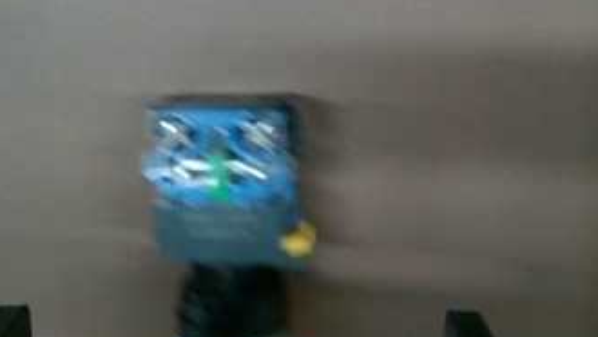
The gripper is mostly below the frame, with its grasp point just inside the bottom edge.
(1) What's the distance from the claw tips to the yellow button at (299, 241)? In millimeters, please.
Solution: About 24 mm.
